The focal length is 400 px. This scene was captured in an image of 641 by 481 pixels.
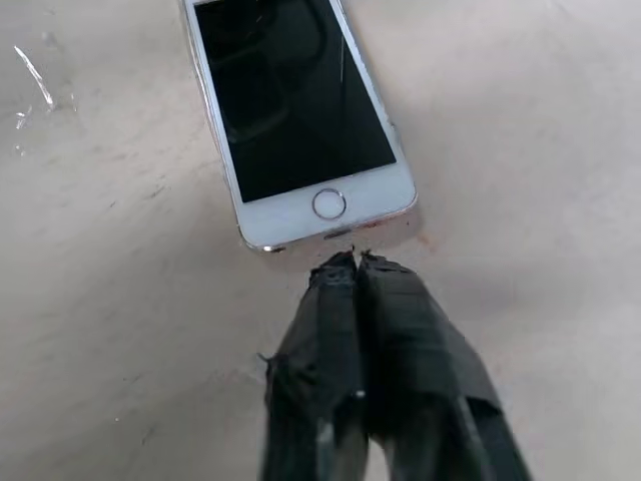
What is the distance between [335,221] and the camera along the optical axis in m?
0.122

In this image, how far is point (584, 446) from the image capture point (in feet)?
0.360

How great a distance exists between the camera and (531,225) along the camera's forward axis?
13.0 cm

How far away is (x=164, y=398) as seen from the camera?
11.4cm

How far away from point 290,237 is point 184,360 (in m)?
0.048

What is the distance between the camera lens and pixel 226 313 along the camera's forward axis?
12.1 cm

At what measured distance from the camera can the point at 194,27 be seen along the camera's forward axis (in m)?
0.142

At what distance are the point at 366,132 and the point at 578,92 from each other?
84 millimetres

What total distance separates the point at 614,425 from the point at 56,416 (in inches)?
6.36

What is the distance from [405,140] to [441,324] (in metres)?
0.084

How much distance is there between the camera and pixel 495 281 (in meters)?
0.125

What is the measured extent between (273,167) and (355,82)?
42mm

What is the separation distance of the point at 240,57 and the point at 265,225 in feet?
0.207

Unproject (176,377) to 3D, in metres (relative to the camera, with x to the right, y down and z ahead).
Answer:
(-0.041, 0.040, 0.116)

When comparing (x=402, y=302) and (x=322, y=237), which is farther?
(x=322, y=237)

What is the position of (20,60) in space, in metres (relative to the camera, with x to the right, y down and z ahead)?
(-0.107, -0.065, 0.142)

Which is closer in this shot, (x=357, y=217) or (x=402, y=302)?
(x=402, y=302)

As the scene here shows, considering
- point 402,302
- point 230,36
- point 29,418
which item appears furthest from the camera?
point 230,36

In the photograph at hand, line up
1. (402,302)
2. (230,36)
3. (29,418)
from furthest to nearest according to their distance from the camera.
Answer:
(230,36) > (29,418) > (402,302)

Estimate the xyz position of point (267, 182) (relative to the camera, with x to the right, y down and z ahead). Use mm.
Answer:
(-15, -18, 126)

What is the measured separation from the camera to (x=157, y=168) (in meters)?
0.133

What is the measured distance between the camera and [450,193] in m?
0.131

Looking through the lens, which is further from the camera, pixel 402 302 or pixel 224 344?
pixel 224 344
